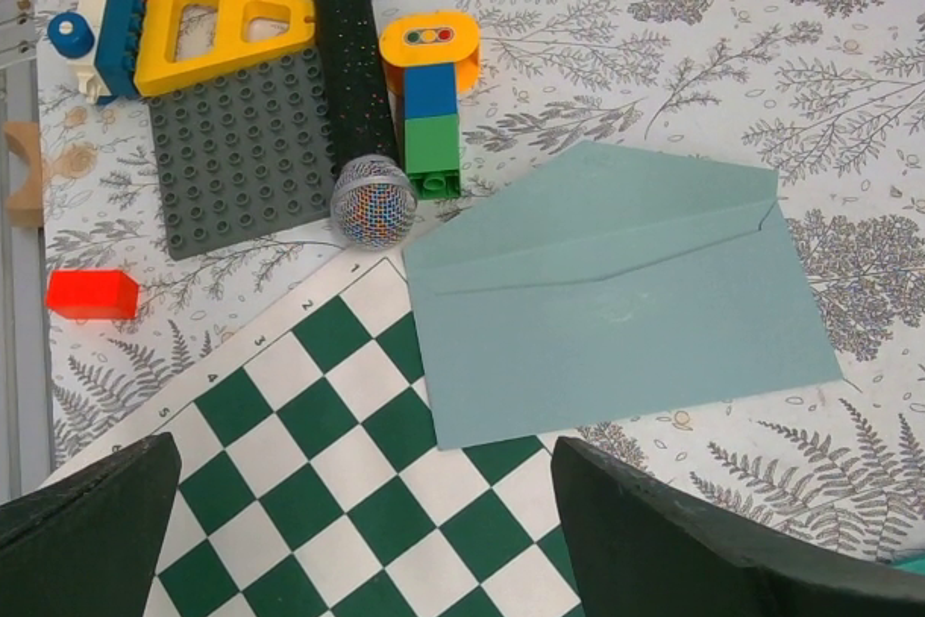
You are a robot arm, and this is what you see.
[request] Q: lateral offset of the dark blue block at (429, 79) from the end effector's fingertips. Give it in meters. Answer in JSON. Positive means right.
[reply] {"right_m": 0.039}
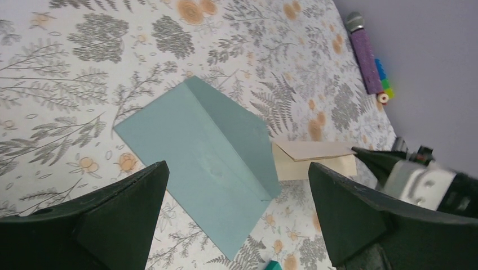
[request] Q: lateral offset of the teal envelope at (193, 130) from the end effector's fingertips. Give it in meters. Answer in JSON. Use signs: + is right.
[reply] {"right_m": -0.059}
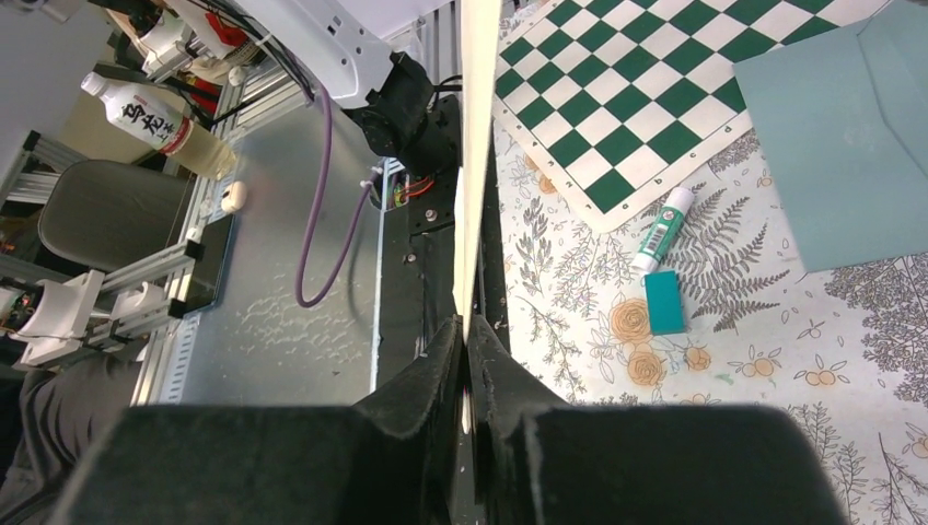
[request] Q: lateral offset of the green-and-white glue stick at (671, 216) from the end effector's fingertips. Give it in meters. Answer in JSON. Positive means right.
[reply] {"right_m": 0.172}
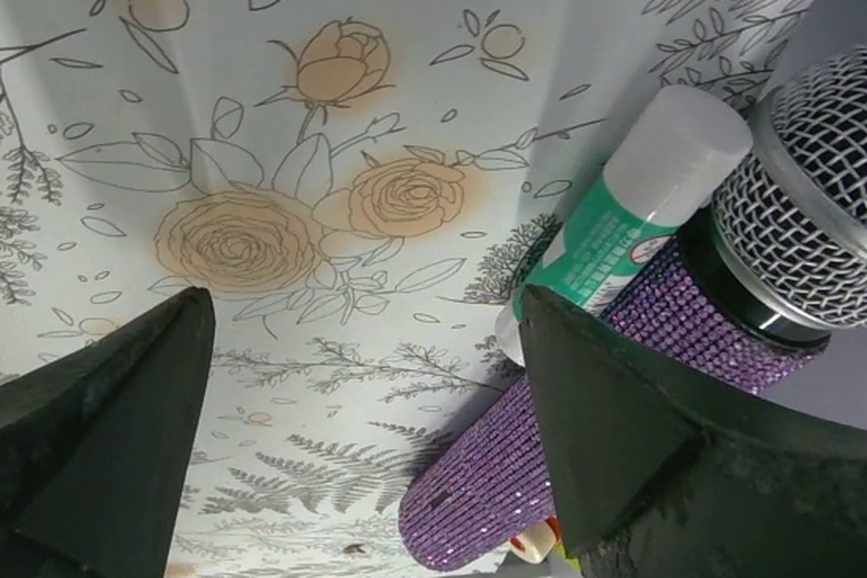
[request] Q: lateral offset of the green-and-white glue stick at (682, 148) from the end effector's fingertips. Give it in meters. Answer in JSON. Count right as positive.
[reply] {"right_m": 0.060}
